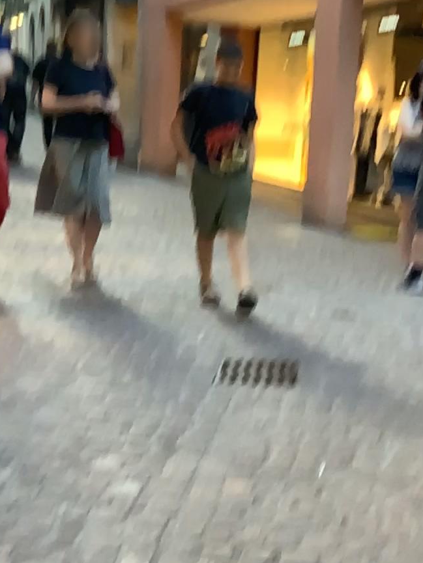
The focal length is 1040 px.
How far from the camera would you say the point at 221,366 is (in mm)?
4928

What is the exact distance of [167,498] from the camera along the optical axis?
3230 mm

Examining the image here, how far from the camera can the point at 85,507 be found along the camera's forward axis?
3101 mm

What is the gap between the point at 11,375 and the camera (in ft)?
14.6
